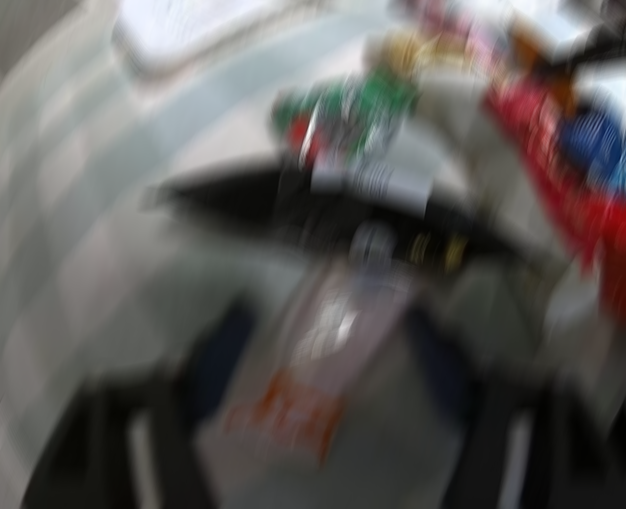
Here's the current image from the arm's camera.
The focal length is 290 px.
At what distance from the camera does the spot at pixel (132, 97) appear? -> 16.9 centimeters
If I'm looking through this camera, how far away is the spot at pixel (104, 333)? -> 12.3 centimeters
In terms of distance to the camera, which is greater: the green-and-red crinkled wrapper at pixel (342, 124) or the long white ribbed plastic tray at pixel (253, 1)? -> the long white ribbed plastic tray
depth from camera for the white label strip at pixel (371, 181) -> 9.3 centimeters
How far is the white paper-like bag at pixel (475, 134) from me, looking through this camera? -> 13.0 centimeters
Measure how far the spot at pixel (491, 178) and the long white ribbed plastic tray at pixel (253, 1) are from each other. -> 26.4 centimeters
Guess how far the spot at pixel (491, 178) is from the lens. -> 12.9 centimeters
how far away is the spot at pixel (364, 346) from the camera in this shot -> 11.4 centimeters
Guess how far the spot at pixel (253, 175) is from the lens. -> 9.6 centimeters
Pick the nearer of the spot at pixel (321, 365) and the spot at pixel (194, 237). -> the spot at pixel (321, 365)
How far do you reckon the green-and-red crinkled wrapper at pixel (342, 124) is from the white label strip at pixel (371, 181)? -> 5.5 centimeters
